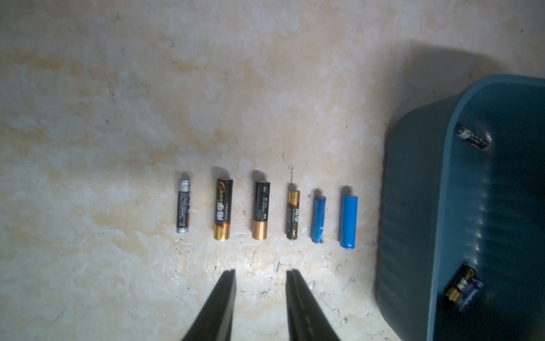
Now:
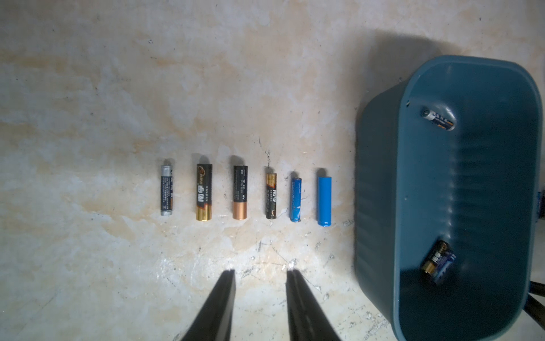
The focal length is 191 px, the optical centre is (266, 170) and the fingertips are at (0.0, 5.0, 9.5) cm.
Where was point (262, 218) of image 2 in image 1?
[282, 237]
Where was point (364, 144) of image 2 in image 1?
[393, 162]
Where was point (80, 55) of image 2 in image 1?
[97, 58]
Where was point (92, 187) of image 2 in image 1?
[104, 199]
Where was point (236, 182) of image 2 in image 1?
[258, 200]
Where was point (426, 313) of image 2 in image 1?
out of view
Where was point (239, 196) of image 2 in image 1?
[260, 215]
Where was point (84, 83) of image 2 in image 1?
[100, 88]
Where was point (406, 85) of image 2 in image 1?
[456, 104]
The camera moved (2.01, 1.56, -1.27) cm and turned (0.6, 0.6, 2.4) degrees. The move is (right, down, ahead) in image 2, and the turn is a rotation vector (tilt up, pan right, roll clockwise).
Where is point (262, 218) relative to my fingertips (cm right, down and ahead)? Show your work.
Same point in image 1: (282, 237)
Lens distortion: small
Without the rotation = (282, 237) rotated by (-0.6, -0.6, -2.4) degrees = (283, 239)
Disparity in x = 283 - 262 = 21 px
Pixels from centre = 283 - 266 = 17 px
Depth = (focal length * move right - pixels from centre * move ahead) / disparity = (191 * 2.01 - 17 * (-1.27)) / 21 = (383.91 - (-21.59)) / 21 = 405.5 / 21 = 19.3 cm
Right of the camera ~ -0.4 cm
Down from the camera ~ 4.5 cm
Offset = (right, down, depth) - fingertips = (-0.4, 4.5, 19.3) - (0.0, 5.0, 9.5) = (-0.4, -0.5, 9.8) cm
Between the fingers? no
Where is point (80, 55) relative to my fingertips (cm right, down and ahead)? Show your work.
Same point in image 1: (97, 58)
Lens distortion: small, but non-square pixels can throw off triangulation
Depth ~ 15.8 cm
Right of the camera ~ -15.5 cm
Down from the camera ~ -9.0 cm
Offset = (right, down, depth) - fingertips = (-15.5, -9.0, 15.8) - (0.0, 5.0, 9.5) = (-15.5, -14.0, 6.3) cm
Between the fingers? no
